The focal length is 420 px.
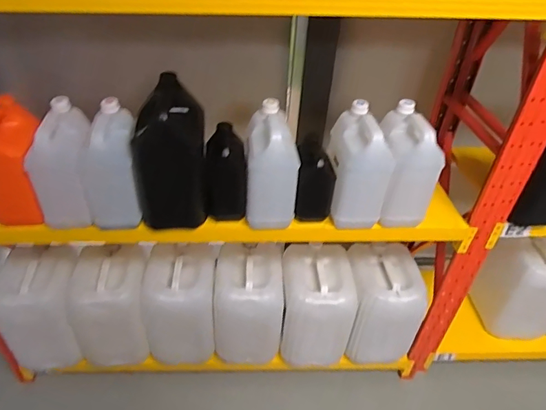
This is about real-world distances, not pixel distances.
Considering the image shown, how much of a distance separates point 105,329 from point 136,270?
26.0 cm

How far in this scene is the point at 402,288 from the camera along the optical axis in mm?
1368

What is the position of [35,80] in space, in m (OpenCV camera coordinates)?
(-0.678, -0.353, 1.137)

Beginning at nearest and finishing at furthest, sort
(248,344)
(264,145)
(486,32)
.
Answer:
(264,145)
(486,32)
(248,344)

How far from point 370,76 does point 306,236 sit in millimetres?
685

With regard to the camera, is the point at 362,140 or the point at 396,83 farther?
the point at 396,83

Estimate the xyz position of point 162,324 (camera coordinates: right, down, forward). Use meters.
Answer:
(-0.387, 0.413, 1.449)

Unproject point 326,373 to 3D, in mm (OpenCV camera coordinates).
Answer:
(183, 592, 1513)

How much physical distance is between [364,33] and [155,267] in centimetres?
105.4

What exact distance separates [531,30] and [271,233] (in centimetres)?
76.0

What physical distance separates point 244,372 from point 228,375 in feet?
0.203

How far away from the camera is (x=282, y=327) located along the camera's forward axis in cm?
138.8

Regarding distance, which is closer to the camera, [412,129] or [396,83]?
[412,129]

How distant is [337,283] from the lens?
132.7cm

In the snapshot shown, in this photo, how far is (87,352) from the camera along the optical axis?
1.481 m

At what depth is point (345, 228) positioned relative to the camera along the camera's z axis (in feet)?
3.769

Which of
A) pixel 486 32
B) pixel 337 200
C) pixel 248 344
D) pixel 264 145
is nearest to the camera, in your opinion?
pixel 264 145

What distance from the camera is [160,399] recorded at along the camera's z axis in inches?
62.99

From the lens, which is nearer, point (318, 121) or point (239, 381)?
point (318, 121)

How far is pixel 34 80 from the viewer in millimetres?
1138

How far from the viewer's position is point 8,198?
3.479 ft

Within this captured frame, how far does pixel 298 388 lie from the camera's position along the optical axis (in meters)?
1.497

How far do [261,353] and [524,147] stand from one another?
3.361 ft
